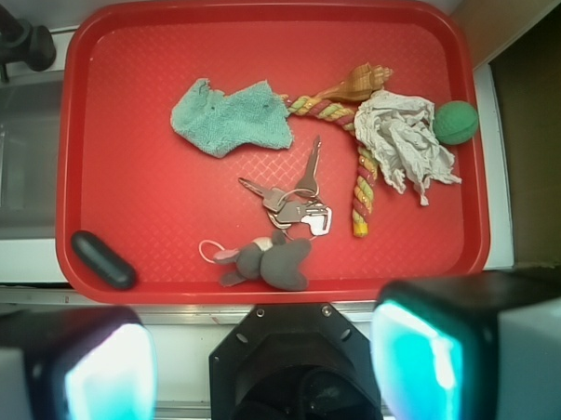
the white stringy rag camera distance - 0.283 m.
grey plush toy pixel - (266, 261)
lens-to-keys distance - 0.289 m.
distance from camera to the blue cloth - 0.287 m.
